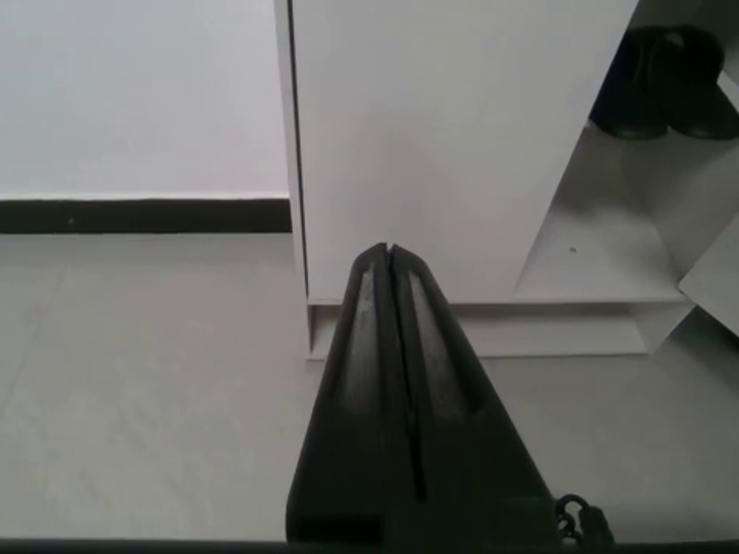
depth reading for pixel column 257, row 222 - 83.4 cm
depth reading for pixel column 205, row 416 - 66.3 cm
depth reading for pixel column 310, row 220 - 51.4 cm
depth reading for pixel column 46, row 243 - 80.3 cm
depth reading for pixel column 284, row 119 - 42.2 cm
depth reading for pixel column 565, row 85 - 42.1 cm
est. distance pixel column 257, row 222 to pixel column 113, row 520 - 47.7 cm
